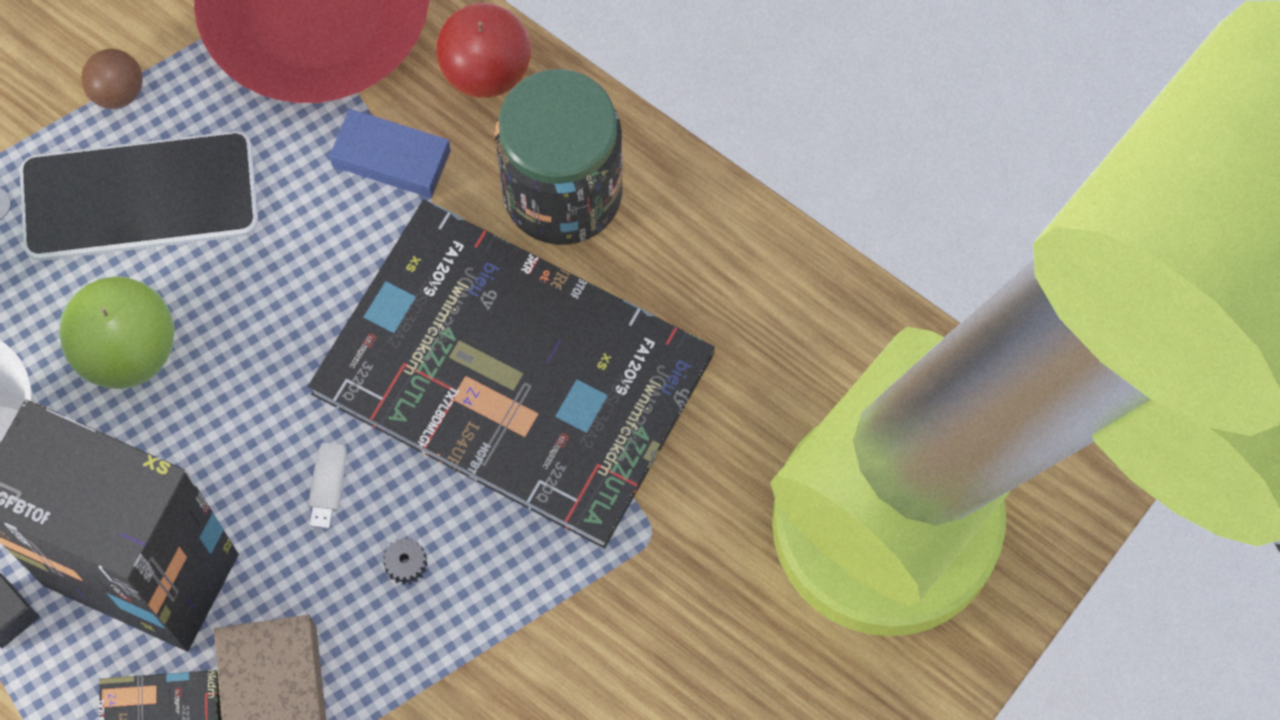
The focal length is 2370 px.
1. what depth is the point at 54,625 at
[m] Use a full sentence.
From where the picture was taken, the point at 54,625 is about 1.46 meters away.
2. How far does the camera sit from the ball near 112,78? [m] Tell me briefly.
The depth of the ball near 112,78 is 1.54 meters.
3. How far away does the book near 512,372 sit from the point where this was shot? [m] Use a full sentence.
The picture puts the book near 512,372 at a depth of 1.50 meters.
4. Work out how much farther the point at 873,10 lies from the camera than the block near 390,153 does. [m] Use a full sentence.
Subtracting the depth of the block near 390,153 from that of the point at 873,10 gives 0.84 meters.
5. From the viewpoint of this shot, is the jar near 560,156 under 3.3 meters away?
yes
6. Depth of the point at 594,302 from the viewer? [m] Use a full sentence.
Measured from the camera, the point at 594,302 is 1.51 meters away.
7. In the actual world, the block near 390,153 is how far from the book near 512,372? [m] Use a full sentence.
The segment joining the block near 390,153 and the book near 512,372 has a length of 0.17 meters.
